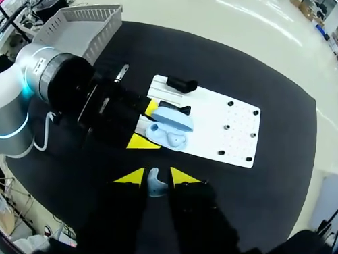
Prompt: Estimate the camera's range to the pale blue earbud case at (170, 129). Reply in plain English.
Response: 6.2 in.

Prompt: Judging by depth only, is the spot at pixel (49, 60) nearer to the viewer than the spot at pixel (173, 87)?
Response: Yes.

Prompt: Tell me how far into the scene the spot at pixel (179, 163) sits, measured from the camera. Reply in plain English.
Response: Maybe 11.8 in.

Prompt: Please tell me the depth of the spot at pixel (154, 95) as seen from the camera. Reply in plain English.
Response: About 12.6 in from the camera.

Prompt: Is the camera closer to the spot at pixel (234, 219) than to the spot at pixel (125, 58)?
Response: Yes.

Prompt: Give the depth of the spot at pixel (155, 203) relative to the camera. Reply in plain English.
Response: The camera is 11.1 in from the spot at pixel (155, 203).

